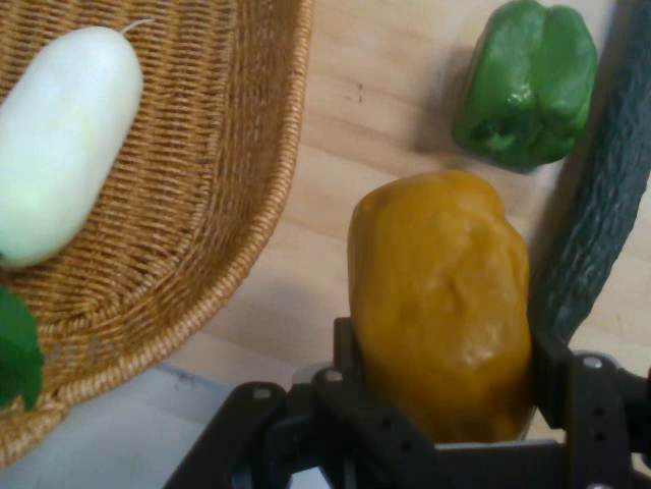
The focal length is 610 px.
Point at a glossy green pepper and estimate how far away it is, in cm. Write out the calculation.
Position in the image: (525, 104)
Endpoints: (471, 66), (590, 101)
Span in pixels = sqrt((590 - 471)^2 + (101 - 66)^2) = 124 px
True span: about 6.1 cm
Distance from the camera = focal length * true span / span in pixels = 610 * 6.1 / 124 = 30.0 cm
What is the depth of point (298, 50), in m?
0.291
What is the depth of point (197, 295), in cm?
25.4
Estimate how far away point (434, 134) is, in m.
0.362
